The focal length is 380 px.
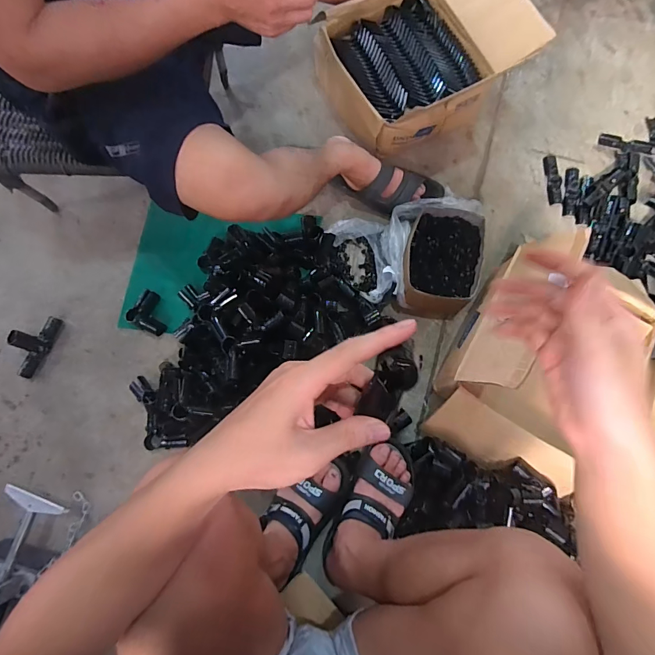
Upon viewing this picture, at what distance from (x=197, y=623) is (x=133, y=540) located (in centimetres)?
15.3

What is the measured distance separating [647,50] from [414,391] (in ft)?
3.67

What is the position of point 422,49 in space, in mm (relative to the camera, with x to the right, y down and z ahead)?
(224, -656, 873)

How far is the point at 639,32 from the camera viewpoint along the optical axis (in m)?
1.02

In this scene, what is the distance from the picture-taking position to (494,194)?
2.997ft

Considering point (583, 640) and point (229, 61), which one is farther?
point (229, 61)

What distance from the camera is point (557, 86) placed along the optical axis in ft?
3.22

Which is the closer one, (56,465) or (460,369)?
(460,369)

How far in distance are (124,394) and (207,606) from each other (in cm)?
55.4

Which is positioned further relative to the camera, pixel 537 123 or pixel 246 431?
pixel 537 123

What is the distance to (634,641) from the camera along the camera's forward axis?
30.8cm

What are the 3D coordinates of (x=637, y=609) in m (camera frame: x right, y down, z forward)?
(0.225, 0.204, 0.301)

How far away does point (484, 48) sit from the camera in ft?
2.61

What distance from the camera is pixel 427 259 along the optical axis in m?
0.83

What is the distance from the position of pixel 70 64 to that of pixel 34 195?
18.77 inches

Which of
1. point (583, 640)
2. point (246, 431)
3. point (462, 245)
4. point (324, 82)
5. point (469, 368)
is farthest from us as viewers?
point (324, 82)

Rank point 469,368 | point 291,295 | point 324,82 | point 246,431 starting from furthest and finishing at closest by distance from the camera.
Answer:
point 324,82
point 291,295
point 469,368
point 246,431

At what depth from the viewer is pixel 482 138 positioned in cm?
94.6

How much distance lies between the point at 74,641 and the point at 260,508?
480mm

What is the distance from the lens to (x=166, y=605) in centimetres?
34.6

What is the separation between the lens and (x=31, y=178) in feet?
2.86

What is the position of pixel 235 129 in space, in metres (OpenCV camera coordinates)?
(-0.234, -0.504, 0.936)

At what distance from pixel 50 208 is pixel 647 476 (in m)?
1.09
